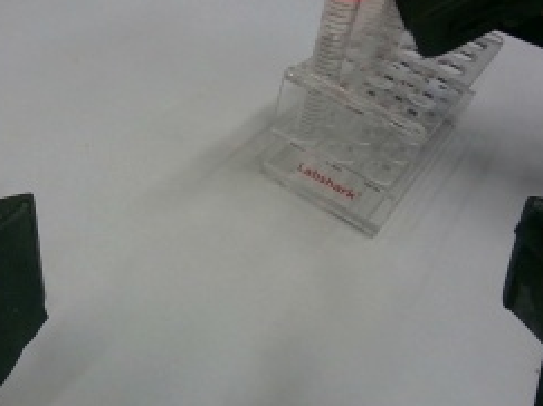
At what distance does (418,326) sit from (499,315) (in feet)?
0.15

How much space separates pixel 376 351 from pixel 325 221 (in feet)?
0.27

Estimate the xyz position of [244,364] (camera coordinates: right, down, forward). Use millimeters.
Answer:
(-12, 71, 212)

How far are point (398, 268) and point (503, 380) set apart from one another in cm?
7.0

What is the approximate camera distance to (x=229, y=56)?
40.1 cm

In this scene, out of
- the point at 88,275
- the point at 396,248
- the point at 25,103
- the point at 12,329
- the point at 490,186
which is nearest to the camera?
the point at 12,329

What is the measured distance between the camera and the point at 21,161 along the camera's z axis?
0.890 ft

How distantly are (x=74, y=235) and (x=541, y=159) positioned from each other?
0.33m

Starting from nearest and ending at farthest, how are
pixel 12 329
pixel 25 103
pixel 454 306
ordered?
pixel 12 329 → pixel 454 306 → pixel 25 103

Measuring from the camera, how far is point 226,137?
12.79 inches

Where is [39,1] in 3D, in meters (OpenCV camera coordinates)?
(-0.209, -0.182, 0.414)

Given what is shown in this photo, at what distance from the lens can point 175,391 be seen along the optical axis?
197mm

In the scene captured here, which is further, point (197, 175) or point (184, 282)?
point (197, 175)

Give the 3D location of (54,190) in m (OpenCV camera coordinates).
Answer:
(-0.121, -0.007, 0.261)

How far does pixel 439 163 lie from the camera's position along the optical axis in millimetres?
347

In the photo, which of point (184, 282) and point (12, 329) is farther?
point (184, 282)

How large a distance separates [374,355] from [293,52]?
285 mm

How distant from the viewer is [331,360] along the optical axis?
22.2 centimetres

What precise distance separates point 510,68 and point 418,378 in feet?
1.20

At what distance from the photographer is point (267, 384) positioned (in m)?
0.21

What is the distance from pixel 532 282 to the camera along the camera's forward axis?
8.5 centimetres

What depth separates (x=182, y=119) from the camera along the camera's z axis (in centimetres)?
32.9

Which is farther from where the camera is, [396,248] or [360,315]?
[396,248]
